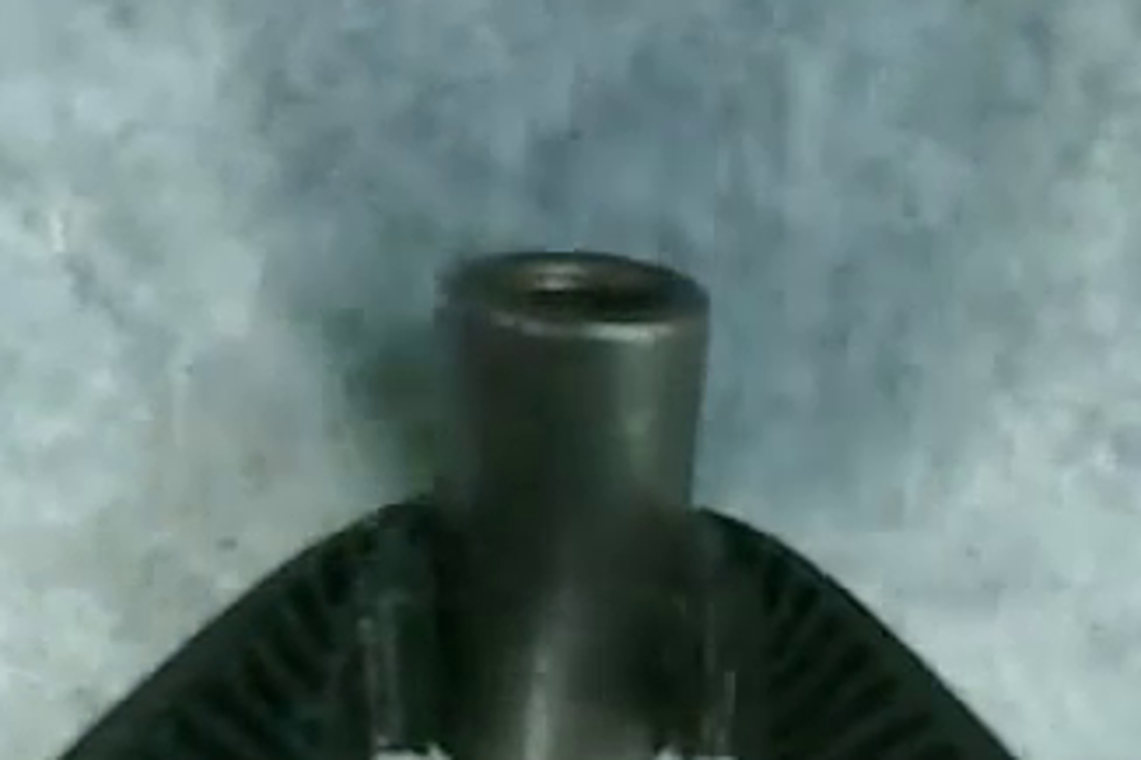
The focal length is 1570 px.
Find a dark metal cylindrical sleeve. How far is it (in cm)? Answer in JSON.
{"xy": [575, 348], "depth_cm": 10.4}
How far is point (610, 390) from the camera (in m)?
0.10
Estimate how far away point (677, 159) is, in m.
0.12
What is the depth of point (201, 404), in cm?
12.6
